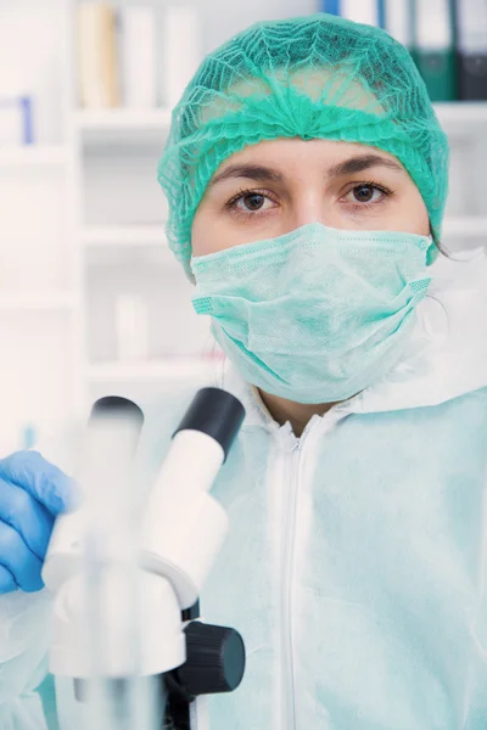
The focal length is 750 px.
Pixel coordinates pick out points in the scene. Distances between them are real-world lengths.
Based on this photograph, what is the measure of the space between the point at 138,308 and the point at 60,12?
106cm

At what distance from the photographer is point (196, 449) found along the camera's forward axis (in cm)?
47

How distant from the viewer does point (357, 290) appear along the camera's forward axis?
2.69 ft

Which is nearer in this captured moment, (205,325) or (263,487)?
(263,487)

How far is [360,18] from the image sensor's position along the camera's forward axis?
6.94 feet

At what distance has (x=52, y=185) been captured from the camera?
2.48 metres

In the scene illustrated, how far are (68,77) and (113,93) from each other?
0.44ft

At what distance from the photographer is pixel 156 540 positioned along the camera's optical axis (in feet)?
1.38

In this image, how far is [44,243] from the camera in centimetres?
249

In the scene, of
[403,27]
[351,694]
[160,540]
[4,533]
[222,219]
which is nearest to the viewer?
[160,540]

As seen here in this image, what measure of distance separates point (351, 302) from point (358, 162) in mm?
163

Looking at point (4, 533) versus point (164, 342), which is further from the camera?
point (164, 342)

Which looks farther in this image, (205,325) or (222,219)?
(205,325)

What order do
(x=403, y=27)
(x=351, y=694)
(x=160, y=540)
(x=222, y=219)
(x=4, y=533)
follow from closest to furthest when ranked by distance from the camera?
(x=160, y=540) → (x=4, y=533) → (x=351, y=694) → (x=222, y=219) → (x=403, y=27)

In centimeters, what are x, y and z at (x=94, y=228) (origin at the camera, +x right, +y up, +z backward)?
(-45, 41, -227)

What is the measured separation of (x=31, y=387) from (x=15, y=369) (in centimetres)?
8

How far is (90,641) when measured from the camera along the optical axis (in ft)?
1.22

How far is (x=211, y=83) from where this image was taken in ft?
3.04

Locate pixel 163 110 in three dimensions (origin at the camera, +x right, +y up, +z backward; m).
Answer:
(-0.23, 0.74, -2.19)

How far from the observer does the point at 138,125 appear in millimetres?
2180

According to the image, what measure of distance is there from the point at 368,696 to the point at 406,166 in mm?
585

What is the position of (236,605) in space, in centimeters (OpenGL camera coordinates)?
(-1, -26, -82)

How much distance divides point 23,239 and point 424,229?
6.09 feet
